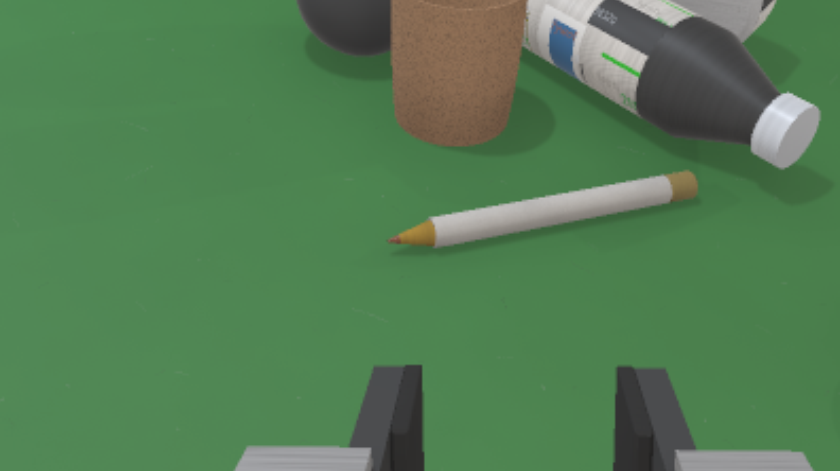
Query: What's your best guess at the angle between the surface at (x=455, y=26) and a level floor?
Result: About 90°.
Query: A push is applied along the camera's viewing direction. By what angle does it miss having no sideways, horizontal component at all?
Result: About 50°.
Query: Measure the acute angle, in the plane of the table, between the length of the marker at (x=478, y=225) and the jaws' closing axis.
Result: About 23°.
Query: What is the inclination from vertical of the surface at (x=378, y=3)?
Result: About 13°.
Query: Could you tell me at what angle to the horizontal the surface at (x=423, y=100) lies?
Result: About 86°.
